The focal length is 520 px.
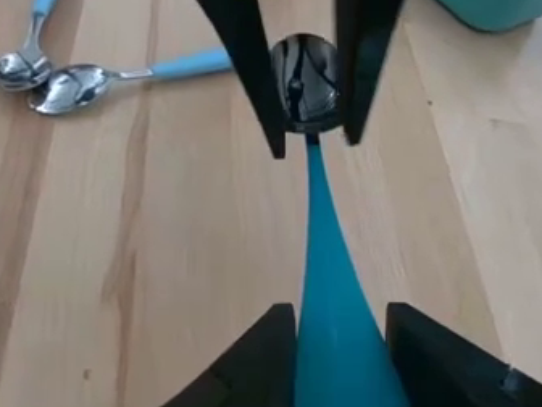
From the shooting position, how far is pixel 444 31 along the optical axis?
42.3cm

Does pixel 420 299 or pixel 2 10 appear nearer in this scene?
pixel 420 299

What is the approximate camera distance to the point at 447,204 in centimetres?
31.3

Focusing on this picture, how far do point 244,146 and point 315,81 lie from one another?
0.146 metres

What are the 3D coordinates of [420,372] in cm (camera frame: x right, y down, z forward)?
(2.4, 2.7, 8.0)

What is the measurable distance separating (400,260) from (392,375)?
19.8 centimetres

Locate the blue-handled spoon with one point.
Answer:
(325,343)

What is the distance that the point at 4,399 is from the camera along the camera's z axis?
19.6 centimetres

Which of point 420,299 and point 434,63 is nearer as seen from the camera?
point 420,299

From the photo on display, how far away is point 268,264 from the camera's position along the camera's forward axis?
0.848 feet

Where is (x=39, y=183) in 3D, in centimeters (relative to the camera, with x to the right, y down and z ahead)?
(-11.0, -0.9, 25.4)

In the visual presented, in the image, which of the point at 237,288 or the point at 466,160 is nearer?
the point at 237,288

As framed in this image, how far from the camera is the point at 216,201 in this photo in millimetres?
273

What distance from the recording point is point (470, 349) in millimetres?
80

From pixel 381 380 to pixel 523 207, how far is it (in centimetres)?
28.3

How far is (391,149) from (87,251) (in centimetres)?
19.0

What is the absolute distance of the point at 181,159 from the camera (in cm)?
28.4

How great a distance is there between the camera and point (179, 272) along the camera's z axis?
0.244m
